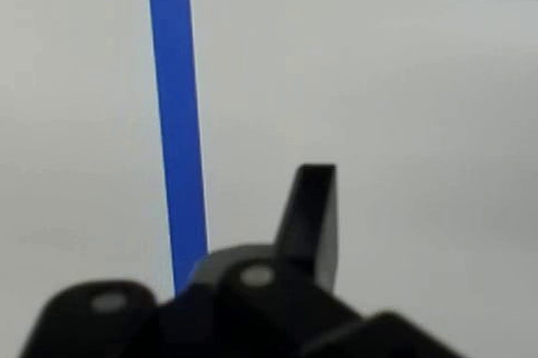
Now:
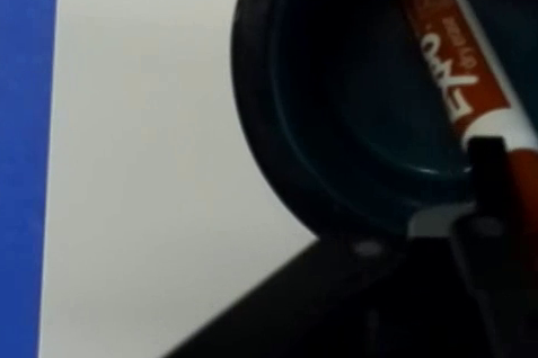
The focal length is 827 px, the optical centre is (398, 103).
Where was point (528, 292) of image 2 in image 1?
on the gripper
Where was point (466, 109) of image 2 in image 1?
out of view
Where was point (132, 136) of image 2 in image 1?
out of view
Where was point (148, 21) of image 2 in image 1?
out of view
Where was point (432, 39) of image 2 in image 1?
out of view
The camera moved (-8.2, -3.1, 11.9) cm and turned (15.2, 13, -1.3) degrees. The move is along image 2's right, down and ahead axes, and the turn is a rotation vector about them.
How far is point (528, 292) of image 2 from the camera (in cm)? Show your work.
Match in image 1: it moves with the camera, so can't triangulate
Estimated depth ~ 10.3 cm
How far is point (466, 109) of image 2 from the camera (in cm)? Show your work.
Match in image 1: out of view, so can't triangulate
Estimated depth ~ 19.2 cm
